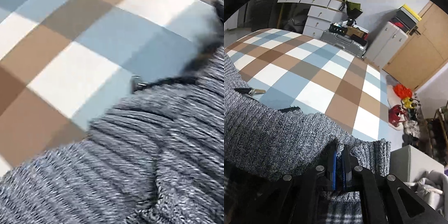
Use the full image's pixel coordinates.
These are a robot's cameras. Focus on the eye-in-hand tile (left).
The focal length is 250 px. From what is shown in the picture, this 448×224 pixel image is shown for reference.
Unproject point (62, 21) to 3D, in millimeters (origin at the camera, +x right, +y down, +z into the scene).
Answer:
(-49, -91, 235)

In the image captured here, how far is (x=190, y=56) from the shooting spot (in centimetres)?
18.9

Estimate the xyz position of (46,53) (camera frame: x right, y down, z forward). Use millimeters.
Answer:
(-59, -55, 219)

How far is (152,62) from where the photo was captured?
19.2cm

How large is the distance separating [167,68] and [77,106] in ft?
0.242

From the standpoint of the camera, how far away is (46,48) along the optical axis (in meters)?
0.223

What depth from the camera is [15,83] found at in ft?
0.695

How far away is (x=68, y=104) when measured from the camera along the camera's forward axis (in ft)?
0.622

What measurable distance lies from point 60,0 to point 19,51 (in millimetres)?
75

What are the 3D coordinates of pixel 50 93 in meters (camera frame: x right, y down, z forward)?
(-0.049, -0.016, 0.198)

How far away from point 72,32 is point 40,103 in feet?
0.250

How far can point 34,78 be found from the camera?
0.209 m

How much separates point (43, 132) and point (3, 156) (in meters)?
0.038

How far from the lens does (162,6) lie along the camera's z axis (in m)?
0.222

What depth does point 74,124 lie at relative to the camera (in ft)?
0.593

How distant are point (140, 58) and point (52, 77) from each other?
0.239ft

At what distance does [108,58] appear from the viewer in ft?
0.663
